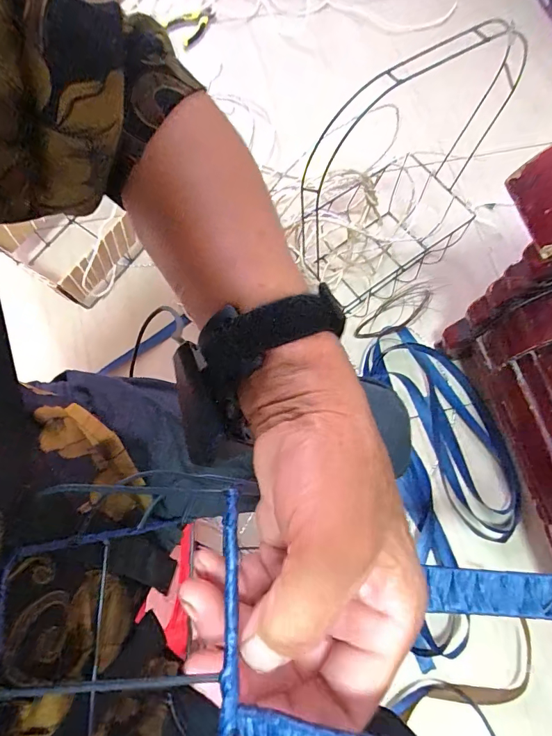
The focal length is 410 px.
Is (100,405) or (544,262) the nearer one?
(100,405)

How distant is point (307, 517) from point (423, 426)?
76.0 cm

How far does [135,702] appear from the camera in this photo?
329 millimetres

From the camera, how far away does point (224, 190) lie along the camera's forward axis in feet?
0.705

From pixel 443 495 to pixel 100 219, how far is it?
36.17 inches

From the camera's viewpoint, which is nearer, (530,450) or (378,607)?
(378,607)

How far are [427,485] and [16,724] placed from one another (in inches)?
28.56

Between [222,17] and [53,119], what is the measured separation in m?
1.405

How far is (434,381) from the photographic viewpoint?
2.818ft

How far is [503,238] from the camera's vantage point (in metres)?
1.049

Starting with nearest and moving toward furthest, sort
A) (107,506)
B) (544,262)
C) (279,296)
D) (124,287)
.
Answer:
(279,296) < (107,506) < (544,262) < (124,287)

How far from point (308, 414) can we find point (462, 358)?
2.470 feet

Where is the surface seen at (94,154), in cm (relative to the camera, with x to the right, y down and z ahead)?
(-8.7, -10.3, 19.9)

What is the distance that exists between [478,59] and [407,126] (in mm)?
176

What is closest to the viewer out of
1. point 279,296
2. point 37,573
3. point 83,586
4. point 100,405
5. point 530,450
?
point 279,296

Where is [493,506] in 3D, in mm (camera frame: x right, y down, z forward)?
(410, 262, 779)

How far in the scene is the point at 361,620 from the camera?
149 mm

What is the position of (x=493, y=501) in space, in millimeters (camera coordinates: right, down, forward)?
(412, 252, 782)

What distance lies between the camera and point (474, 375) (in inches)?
32.24

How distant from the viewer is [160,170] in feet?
0.696

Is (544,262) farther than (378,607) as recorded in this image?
Yes

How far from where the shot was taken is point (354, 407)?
16.9 cm

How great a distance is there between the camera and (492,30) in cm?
54.4
